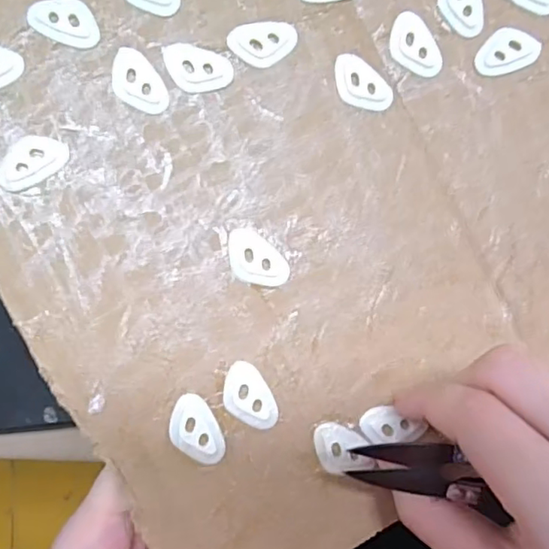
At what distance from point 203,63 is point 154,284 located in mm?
84

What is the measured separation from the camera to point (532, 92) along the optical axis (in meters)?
0.246

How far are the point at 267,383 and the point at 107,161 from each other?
0.100 metres

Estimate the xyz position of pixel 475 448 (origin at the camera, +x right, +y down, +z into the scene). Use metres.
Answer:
(0.060, 0.053, 0.186)

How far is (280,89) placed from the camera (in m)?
0.230

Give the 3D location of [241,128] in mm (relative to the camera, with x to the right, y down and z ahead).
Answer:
(-13, -55, 227)

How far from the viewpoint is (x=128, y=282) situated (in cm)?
21.5

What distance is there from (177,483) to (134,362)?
4.6cm

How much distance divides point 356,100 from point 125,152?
90mm

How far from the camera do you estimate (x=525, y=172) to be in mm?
247

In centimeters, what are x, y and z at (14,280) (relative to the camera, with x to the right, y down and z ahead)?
(-9.2, 0.2, 20.7)

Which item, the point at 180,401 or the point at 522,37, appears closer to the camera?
the point at 180,401

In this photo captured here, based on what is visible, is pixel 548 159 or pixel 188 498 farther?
pixel 548 159

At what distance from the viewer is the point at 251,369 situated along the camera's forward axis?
8.70 inches

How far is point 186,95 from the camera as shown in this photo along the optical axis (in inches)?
8.79

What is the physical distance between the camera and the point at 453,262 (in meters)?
0.241

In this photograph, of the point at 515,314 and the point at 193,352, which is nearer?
the point at 193,352

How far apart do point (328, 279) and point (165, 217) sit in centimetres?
6.6

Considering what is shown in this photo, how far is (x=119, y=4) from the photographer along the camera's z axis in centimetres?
22.0

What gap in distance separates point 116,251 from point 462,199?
0.135 metres

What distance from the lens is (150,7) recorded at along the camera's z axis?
0.221 metres
